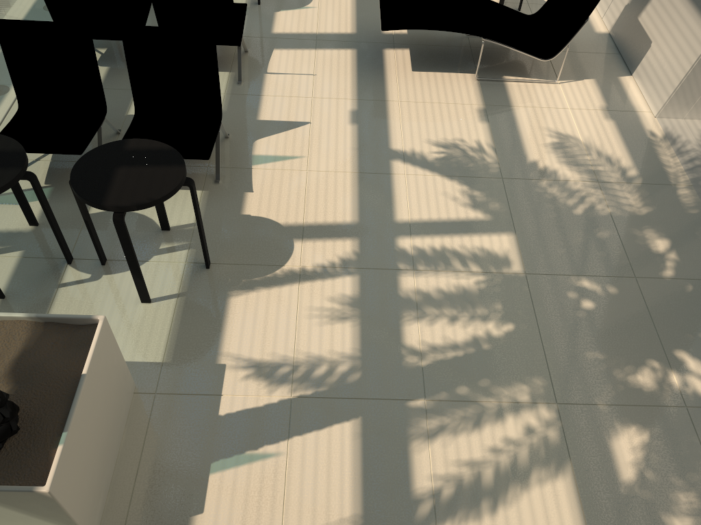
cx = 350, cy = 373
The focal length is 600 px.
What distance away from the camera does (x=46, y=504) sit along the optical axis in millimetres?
2642

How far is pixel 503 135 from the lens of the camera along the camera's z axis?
17.8ft

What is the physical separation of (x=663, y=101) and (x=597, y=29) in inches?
69.2

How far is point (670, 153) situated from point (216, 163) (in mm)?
4001

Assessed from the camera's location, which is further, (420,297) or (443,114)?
(443,114)

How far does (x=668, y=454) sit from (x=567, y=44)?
4212 mm

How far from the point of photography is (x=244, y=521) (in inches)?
125

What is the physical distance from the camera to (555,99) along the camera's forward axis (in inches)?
229

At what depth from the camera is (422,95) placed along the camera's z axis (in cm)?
575

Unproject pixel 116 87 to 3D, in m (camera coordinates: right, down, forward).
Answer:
(-2.20, -2.69, 5.59)

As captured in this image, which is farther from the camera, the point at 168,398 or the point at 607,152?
the point at 607,152

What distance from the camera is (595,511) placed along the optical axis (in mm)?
3288

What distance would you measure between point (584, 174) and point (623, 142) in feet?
2.27

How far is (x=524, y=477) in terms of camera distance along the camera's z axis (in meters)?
3.39

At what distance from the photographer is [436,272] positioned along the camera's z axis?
4.34m

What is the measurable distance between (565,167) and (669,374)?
222 cm

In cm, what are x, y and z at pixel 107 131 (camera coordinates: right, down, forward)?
(-211, -210, 517)

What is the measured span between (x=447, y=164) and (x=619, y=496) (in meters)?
3.12

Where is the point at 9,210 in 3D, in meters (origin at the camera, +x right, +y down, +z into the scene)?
(-2.58, -1.24, 4.52)

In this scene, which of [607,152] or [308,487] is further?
[607,152]

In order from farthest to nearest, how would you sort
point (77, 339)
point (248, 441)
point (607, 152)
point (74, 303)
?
point (607, 152) > point (74, 303) > point (248, 441) > point (77, 339)

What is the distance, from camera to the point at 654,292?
4315 mm

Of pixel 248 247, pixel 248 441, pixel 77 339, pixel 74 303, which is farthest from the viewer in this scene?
pixel 248 247
